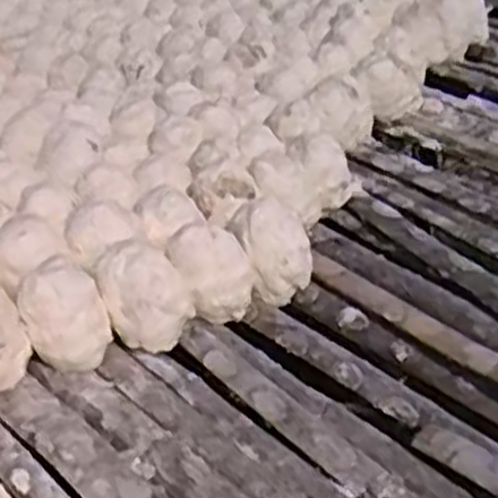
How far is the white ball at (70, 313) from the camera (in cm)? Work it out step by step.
Opposite edges: (46, 259), (92, 370)
True span: about 11.7 cm
Span in pixels = sqrt((92 - 46)^2 + (370 - 259)^2) = 120 px
Focal length: about 870 px
Depth = focal length * true span / span in pixels = 870 * 11.7 / 120 = 84.8 cm
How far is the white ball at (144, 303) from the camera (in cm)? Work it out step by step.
Opposite edges: (125, 240), (167, 351)
True span: about 12.2 cm
Span in pixels = sqrt((167 - 125)^2 + (351 - 240)^2) = 119 px
Depth = focal length * true span / span in pixels = 870 * 12.2 / 119 = 89.2 cm
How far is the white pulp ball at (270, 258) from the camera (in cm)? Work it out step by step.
Opposite edges: (247, 202), (287, 304)
True span: about 12.5 cm
Span in pixels = sqrt((287 - 247)^2 + (304 - 202)^2) = 110 px
Depth = focal length * true span / span in pixels = 870 * 12.5 / 110 = 98.9 cm
